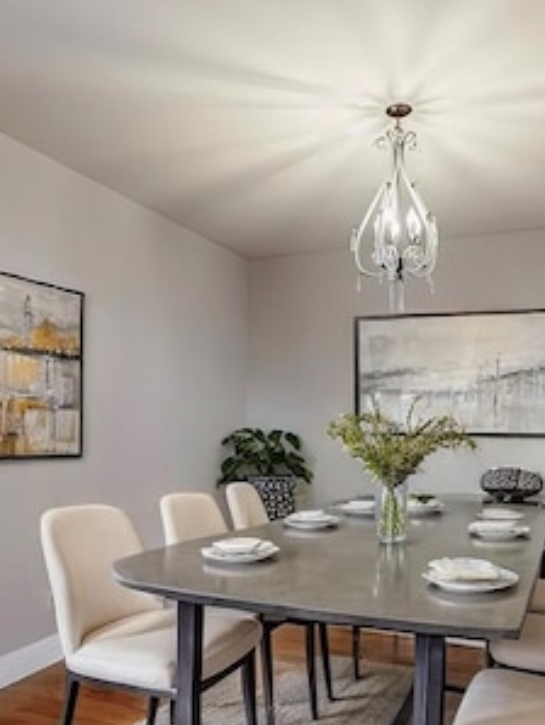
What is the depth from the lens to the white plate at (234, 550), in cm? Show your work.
Edge pixels: (200, 550), (279, 550)
True size across the line of sight: about 24.3 cm
Size in pixels = 279 - 200 = 79 px
Focal length: about 690 px
Depth = focal length * true size / size in pixels = 690 * 24.3 / 79 = 212.2 cm
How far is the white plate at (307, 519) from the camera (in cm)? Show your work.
Edge pixels: (282, 521), (339, 521)
True size across the line of sight: about 23.6 cm
Size in pixels = 339 - 282 = 57 px
Depth = focal length * true size / size in pixels = 690 * 23.6 / 57 = 285.7 cm
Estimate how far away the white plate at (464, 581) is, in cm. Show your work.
Edge pixels: (427, 583), (517, 579)
True size across the line of sight: about 23.0 cm
Size in pixels = sqrt((517 - 427)^2 + (583 - 579)^2) = 90 px
Depth = focal length * true size / size in pixels = 690 * 23.0 / 90 = 176.3 cm
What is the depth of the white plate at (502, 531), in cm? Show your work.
Edge pixels: (467, 531), (529, 531)
True size across the line of sight: about 23.5 cm
Size in pixels = 529 - 467 = 62 px
Depth = focal length * true size / size in pixels = 690 * 23.5 / 62 = 261.5 cm
